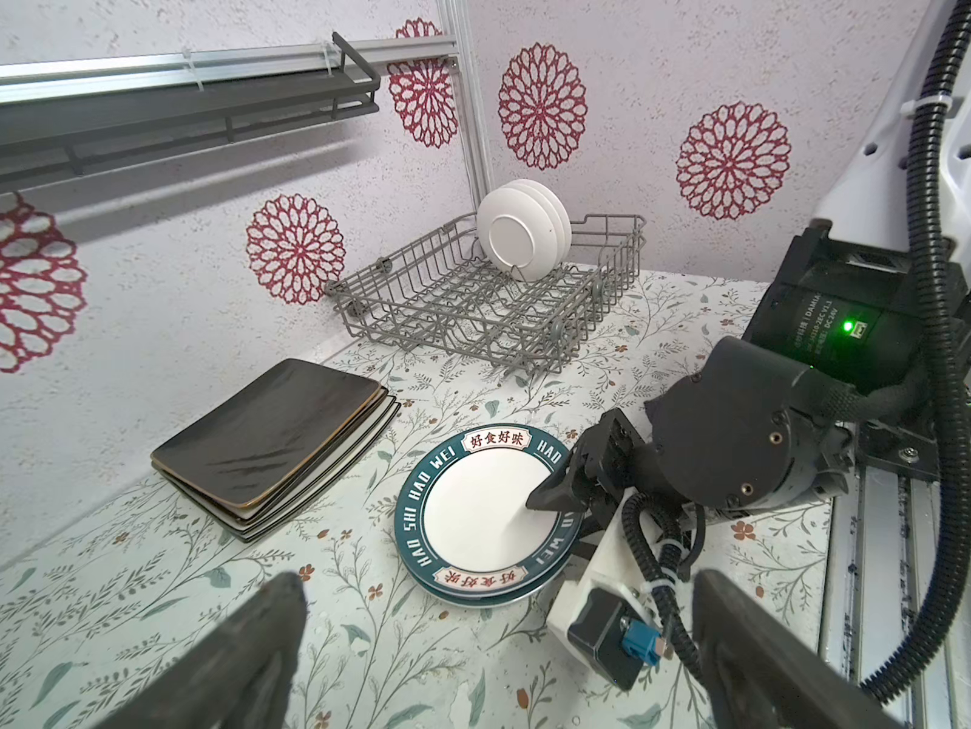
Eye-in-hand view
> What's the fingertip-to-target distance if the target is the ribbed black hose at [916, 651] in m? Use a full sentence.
The distance separating the ribbed black hose at [916, 651] from the fingertips is 0.198 metres.
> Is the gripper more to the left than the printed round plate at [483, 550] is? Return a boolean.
False
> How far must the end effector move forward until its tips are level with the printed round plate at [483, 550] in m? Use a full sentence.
The along-axis distance from the fingertips to the printed round plate at [483, 550] works out to 0.190 metres.
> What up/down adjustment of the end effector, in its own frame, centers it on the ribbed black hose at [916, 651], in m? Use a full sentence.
The up/down offset of the ribbed black hose at [916, 651] from the tool axis, in gripper coordinates, is 0.089 metres down.
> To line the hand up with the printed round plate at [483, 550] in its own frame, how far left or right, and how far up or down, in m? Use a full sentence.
To center the printed round plate at [483, 550] on the tool axis, the gripper moves 0.014 metres left and 0.213 metres down.
